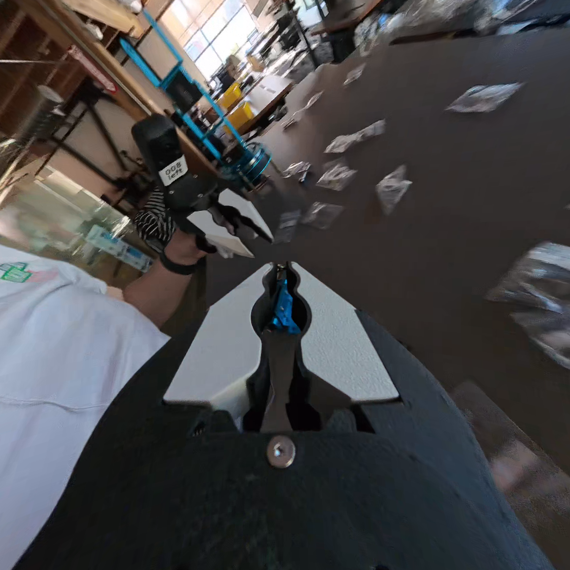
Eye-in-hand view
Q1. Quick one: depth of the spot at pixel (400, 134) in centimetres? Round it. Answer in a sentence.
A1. From the viewpoint of this photo, the spot at pixel (400, 134) is 34 cm away.

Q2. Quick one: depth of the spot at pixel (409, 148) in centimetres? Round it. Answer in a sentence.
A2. From the viewpoint of this photo, the spot at pixel (409, 148) is 32 cm away.

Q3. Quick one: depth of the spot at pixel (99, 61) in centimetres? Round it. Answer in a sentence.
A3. From the viewpoint of this photo, the spot at pixel (99, 61) is 256 cm away.

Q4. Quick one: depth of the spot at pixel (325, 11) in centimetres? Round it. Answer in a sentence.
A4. From the viewpoint of this photo, the spot at pixel (325, 11) is 332 cm away.

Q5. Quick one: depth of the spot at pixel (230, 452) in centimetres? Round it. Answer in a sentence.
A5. From the viewpoint of this photo, the spot at pixel (230, 452) is 5 cm away.

